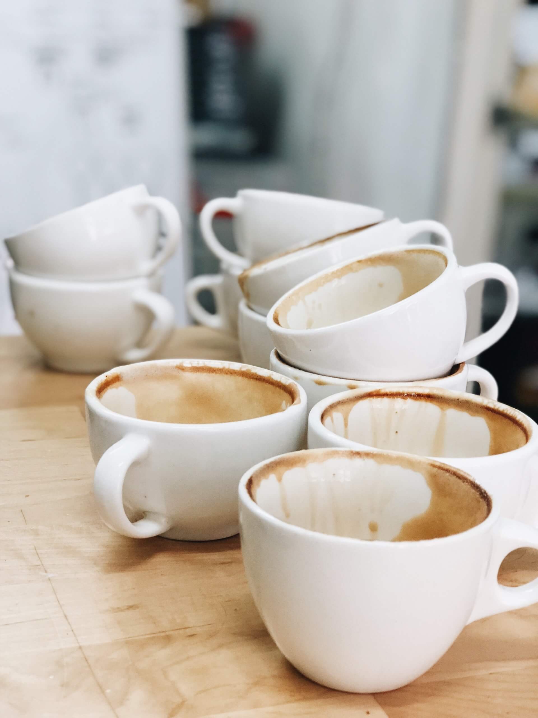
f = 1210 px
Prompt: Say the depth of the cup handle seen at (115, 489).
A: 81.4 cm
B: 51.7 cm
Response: B

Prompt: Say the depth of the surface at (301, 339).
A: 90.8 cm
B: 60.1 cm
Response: B

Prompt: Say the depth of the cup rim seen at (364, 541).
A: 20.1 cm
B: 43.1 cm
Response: B

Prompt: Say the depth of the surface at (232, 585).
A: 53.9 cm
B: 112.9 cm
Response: A

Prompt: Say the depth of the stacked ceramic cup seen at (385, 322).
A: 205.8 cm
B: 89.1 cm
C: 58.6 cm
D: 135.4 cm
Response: C

